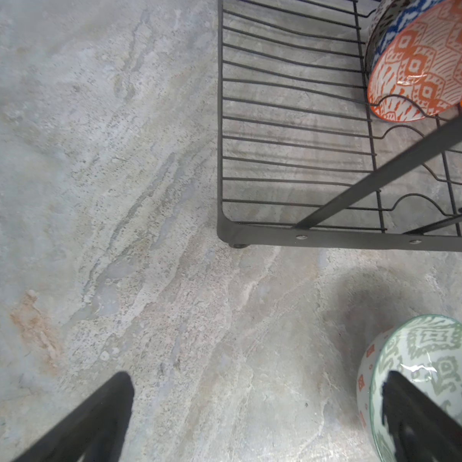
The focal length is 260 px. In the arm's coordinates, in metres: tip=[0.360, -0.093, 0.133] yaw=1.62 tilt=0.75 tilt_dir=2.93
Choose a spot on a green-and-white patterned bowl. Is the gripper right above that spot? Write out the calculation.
Green-and-white patterned bowl: pixel (432, 349)
Going straight down, the gripper lands at: (224, 341)
Error right in the image ~ 0.180 m
Error up in the image ~ -0.009 m
Image right, in the arm's axes = (cos(yaw), sin(yaw)) = (cos(1.62), sin(1.62)) = (-0.049, 0.999)
Image up, in the arm's axes = (-sin(yaw), cos(yaw)) = (-0.999, -0.049)
Move = error right * image right + error up * image up = 0.180 * (-0.049, 0.999) + (-0.009) * (-0.999, -0.049) = (0.000, 0.180) m
New position = tip + move = (0.360, -0.093) + (0.000, 0.180) = (0.360, 0.087) m
Length of the move = sqrt(0.000**2 + 0.180**2) = 0.180 m
Lined up (within 0.02 m)? 0.180 >= 0.02, so no
